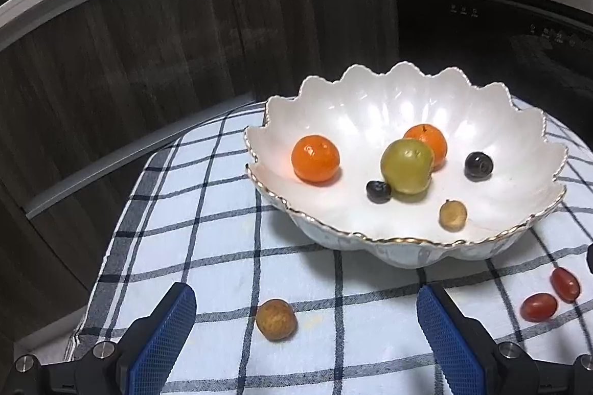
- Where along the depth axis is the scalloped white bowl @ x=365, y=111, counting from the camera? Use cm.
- about 35.7 centimetres
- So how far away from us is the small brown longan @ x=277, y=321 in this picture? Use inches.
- about 7.2 inches
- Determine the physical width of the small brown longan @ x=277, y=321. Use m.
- about 0.024 metres
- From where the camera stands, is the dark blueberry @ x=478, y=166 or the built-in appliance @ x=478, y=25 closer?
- the dark blueberry
